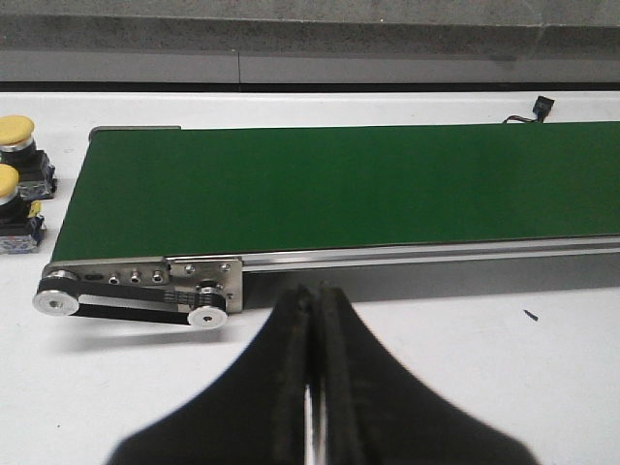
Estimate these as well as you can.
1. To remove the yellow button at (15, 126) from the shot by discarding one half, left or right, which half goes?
Left.
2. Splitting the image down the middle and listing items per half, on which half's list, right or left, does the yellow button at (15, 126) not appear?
Right.
